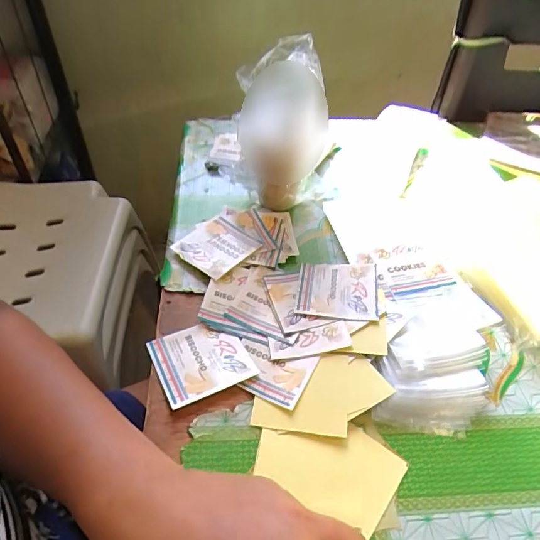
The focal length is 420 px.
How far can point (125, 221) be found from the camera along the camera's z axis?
0.644 meters

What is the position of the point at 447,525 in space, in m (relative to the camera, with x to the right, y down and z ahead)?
(0.119, 0.172, 0.283)

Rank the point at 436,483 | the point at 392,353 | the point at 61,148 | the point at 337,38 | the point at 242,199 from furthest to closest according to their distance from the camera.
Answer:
the point at 61,148, the point at 337,38, the point at 242,199, the point at 392,353, the point at 436,483

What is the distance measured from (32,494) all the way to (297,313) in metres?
0.240

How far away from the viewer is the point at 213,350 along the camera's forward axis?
14.08 inches

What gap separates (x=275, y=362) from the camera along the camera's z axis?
0.353m

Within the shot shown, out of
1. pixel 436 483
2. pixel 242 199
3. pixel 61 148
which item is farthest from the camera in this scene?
pixel 61 148

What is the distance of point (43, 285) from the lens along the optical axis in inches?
22.25

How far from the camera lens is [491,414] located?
1.109 feet

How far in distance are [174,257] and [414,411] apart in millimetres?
265

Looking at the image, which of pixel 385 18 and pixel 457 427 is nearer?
pixel 457 427

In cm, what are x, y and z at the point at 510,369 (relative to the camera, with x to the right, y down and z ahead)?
(21.1, 8.7, 36.9)

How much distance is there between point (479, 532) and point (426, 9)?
92.0cm

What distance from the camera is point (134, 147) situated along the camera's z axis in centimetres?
112.6

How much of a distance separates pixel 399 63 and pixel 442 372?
854mm

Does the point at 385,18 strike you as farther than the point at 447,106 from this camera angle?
Yes

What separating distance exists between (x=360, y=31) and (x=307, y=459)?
0.774 meters

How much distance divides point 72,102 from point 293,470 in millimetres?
916

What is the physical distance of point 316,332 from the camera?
0.373 meters

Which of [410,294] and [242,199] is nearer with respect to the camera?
[410,294]

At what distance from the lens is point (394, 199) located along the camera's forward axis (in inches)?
20.58

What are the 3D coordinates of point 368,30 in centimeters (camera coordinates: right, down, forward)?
(18.6, -45.4, 79.7)

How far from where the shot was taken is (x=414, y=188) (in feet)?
1.765
